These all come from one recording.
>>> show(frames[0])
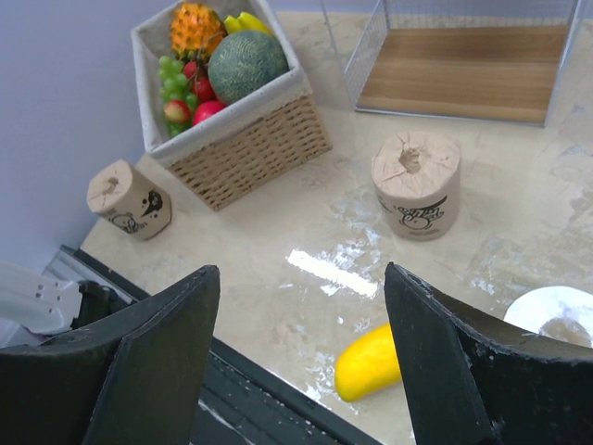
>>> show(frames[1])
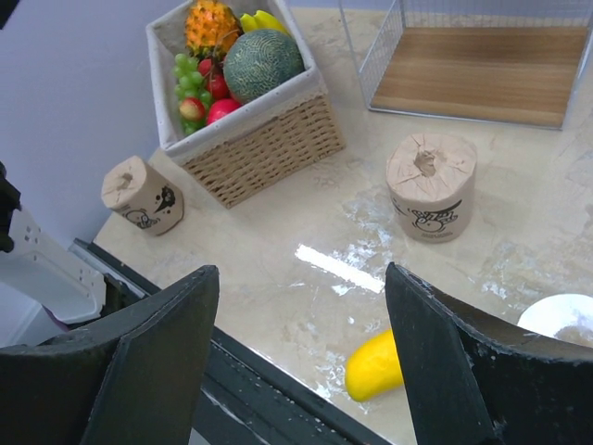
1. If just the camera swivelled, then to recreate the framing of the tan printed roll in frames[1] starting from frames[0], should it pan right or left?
Left
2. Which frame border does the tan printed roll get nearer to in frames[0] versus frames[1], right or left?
Left
